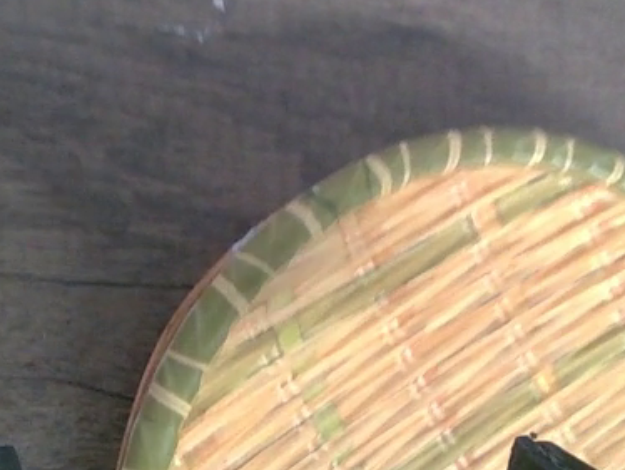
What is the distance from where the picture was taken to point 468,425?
0.512 ft

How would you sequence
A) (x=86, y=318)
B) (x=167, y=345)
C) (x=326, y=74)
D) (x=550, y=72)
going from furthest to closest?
(x=550, y=72)
(x=326, y=74)
(x=86, y=318)
(x=167, y=345)

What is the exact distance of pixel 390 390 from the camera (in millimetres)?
147

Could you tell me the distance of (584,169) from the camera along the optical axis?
0.155 m

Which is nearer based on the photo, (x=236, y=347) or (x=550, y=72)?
(x=236, y=347)

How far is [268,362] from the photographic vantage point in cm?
13.2

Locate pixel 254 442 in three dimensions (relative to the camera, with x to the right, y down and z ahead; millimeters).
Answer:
(-12, 42, 131)

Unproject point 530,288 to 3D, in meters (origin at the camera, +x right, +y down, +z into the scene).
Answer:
(0.051, 0.013, 0.159)

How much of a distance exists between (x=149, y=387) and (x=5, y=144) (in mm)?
69

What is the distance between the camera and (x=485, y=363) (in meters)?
0.156

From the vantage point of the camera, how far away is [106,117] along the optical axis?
15.4cm

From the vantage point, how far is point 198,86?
164 millimetres

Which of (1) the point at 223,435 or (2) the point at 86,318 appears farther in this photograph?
(2) the point at 86,318

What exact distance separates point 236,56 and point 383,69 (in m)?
0.043

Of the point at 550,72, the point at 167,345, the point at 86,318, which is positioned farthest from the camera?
the point at 550,72

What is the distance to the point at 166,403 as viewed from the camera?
115 millimetres

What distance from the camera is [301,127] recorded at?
0.174 meters

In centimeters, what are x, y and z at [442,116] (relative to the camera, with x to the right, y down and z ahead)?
(3.7, -3.4, 19.1)

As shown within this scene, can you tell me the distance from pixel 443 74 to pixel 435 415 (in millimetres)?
97

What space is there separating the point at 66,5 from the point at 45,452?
0.343 ft

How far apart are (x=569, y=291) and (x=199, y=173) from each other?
95 millimetres

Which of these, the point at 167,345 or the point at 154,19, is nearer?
the point at 167,345

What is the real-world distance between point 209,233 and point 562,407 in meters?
0.096
